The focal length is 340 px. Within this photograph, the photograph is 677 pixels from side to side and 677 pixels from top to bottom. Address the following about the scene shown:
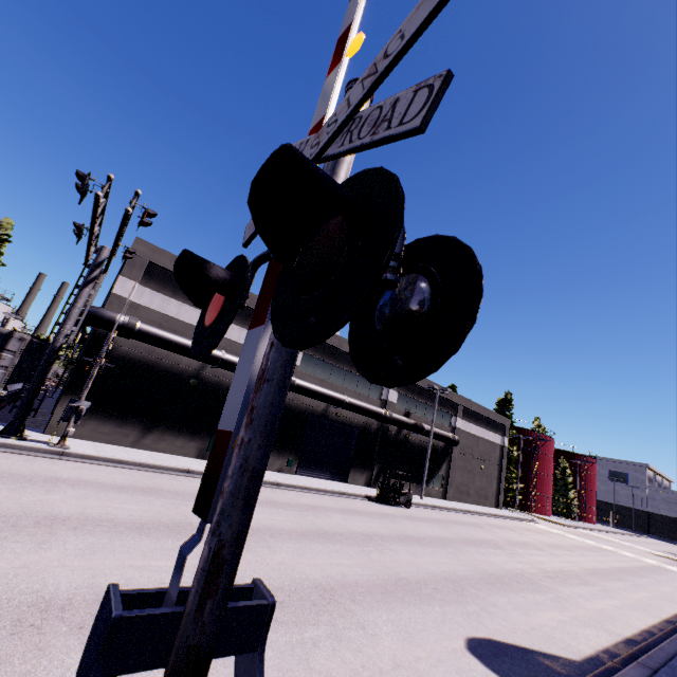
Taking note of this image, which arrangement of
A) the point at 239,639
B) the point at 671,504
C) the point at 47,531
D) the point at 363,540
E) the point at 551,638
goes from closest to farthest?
1. the point at 239,639
2. the point at 47,531
3. the point at 551,638
4. the point at 363,540
5. the point at 671,504

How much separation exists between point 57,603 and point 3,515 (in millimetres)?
3835

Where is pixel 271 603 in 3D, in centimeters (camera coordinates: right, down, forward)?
(-34, 133, 170)

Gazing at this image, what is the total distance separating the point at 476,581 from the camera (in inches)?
426

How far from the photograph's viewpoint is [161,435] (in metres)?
19.1

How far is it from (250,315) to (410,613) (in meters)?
18.9

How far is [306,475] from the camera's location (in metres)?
25.0

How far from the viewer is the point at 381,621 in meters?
6.67

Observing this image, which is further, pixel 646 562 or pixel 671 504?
pixel 671 504

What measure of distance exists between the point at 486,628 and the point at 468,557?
270 inches

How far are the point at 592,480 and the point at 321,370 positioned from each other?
70.5m

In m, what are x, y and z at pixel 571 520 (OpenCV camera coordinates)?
(39.73, 31.08, 57.66)

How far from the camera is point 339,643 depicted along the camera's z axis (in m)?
5.57

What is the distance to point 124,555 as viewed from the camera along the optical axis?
265 inches

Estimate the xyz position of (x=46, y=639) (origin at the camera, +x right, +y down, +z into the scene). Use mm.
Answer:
(-3574, 3678, 4137)

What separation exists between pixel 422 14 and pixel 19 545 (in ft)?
30.6

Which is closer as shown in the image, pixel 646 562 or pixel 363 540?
pixel 363 540

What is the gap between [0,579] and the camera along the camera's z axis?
506cm

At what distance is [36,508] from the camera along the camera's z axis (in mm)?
7949

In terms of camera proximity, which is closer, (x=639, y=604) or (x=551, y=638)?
(x=551, y=638)

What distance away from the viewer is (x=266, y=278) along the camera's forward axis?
2391mm

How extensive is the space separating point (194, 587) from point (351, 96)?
2664 millimetres

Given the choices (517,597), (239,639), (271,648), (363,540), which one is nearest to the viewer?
(239,639)
